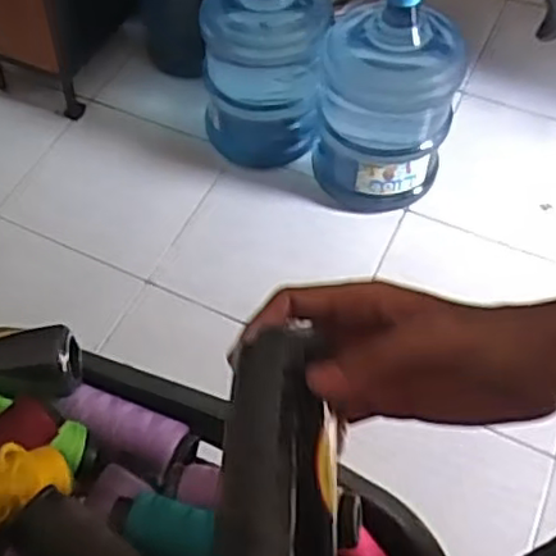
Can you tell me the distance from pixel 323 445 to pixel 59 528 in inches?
6.03

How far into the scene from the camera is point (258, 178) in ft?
5.409

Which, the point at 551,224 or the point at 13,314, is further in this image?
the point at 551,224

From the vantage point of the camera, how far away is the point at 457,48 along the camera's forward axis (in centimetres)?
145.5

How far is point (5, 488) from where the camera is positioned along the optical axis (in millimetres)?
419

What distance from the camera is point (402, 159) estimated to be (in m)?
1.508

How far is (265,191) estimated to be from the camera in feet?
5.347

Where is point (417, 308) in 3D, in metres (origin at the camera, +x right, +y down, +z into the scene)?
(0.060, 0.013, 0.350)

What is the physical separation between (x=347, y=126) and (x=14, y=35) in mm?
718

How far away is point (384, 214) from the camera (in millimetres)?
1615

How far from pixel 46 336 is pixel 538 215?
1.317 m

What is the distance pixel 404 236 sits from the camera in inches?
63.03

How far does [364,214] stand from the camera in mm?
1617

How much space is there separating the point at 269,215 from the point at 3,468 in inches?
46.98

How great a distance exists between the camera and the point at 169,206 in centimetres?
159.2

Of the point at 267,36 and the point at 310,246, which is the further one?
the point at 310,246

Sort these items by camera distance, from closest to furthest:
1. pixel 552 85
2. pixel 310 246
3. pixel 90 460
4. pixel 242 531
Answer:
pixel 242 531
pixel 90 460
pixel 310 246
pixel 552 85

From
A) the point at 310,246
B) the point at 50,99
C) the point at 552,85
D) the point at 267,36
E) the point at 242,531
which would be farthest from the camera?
the point at 552,85

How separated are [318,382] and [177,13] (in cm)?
144.1

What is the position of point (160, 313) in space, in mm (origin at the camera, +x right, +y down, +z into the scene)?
(-221, 66, 1450)

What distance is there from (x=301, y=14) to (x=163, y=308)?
2.022 ft

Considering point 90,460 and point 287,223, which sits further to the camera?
point 287,223

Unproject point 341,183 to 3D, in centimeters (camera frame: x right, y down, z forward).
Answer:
(13.0, -19.6, 162.3)
